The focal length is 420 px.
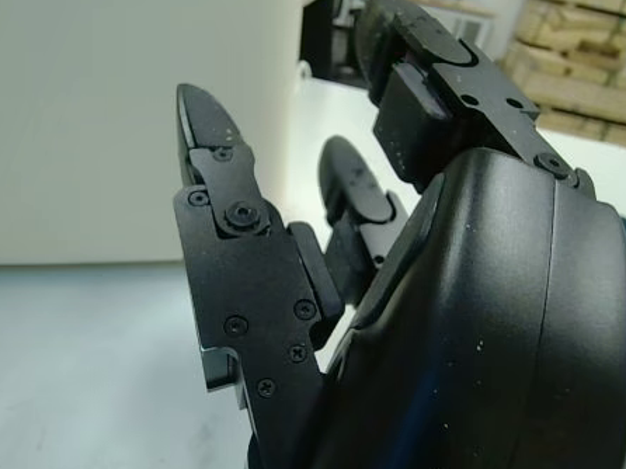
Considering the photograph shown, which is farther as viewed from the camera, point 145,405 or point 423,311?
point 145,405

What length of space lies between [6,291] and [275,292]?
0.172 metres

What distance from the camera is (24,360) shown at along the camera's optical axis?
16.4 centimetres

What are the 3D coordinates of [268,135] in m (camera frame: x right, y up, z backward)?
(-0.020, 0.045, -0.193)

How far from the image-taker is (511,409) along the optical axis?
0.050 m

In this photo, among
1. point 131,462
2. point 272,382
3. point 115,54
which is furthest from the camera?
point 115,54

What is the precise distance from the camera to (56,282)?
0.197 metres

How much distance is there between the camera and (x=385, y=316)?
0.063 metres

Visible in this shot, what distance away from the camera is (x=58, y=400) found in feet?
0.499

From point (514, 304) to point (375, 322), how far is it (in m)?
0.021

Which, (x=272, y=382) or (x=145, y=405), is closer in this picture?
(x=272, y=382)

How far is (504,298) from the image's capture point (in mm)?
56

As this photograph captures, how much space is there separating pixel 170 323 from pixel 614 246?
16.6 cm

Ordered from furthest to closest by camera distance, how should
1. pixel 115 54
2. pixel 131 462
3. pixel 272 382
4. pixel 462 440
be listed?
pixel 115 54 → pixel 131 462 → pixel 272 382 → pixel 462 440

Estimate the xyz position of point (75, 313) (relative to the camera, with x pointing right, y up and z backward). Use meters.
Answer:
(-0.101, -0.034, -0.184)

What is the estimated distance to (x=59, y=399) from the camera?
0.153 metres

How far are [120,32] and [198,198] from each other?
10.8 cm

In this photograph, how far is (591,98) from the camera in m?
0.747

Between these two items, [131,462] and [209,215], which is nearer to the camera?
[209,215]

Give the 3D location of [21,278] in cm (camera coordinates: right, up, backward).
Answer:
(-13.3, -2.0, -19.8)

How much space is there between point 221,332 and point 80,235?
0.154 m

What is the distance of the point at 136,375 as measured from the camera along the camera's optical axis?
0.162 metres
